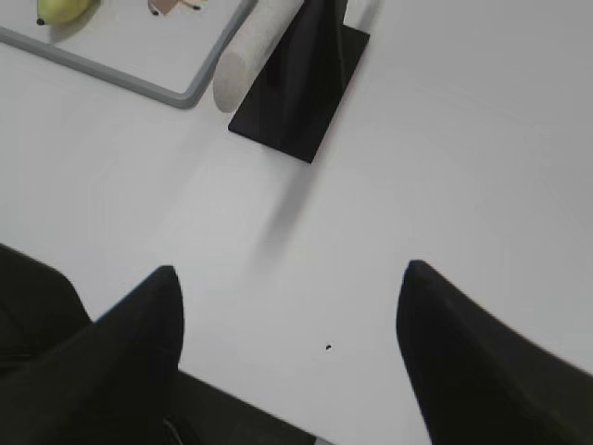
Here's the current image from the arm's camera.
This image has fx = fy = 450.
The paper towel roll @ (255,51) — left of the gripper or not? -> yes
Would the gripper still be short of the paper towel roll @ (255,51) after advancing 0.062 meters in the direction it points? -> yes
